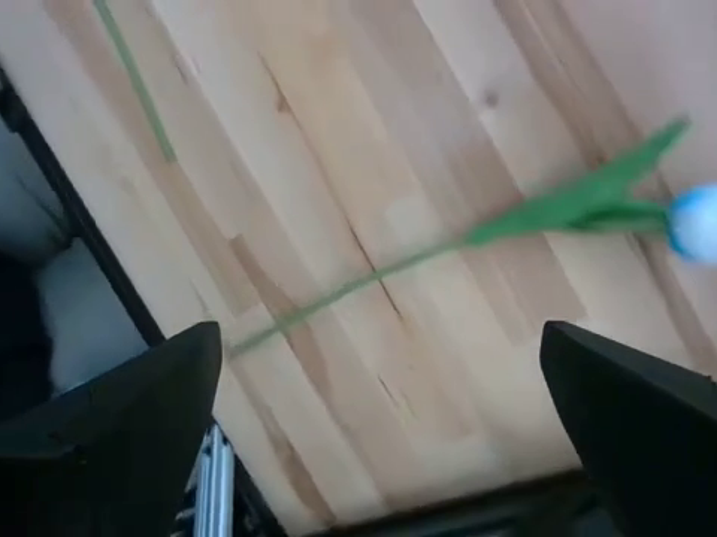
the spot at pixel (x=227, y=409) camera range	36.8 centimeters
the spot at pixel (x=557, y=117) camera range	23.6 centimeters
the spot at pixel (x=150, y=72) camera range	30.8 centimeters
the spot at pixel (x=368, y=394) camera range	31.9 centimeters
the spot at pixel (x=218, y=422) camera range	37.6 centimeters
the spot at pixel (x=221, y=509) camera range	35.2 centimeters
